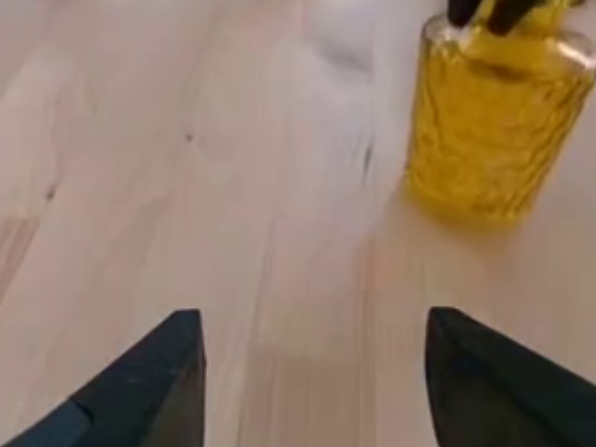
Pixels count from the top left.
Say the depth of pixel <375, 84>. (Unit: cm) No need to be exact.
40 cm
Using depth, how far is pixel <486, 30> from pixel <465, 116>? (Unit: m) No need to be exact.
0.03 m
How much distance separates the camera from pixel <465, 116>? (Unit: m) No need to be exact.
0.29 m
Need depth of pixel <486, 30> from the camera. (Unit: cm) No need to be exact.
28 cm
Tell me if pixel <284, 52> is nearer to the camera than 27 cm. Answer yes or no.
No
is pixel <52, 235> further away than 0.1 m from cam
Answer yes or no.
Yes
